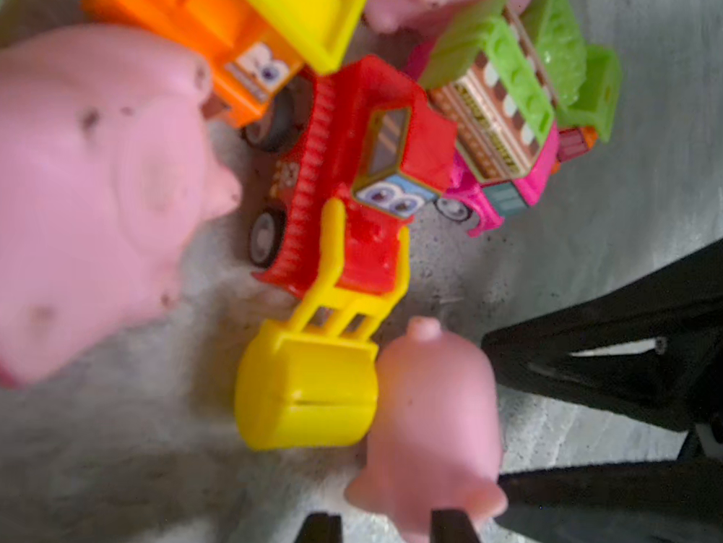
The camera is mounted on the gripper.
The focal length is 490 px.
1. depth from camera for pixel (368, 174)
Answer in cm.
8.2cm
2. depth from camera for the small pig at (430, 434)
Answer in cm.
10.1cm
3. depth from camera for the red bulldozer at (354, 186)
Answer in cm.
8.3cm
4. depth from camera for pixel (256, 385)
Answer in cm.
8.7cm
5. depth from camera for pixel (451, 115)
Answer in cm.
10.3cm
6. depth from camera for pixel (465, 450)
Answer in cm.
10.2cm
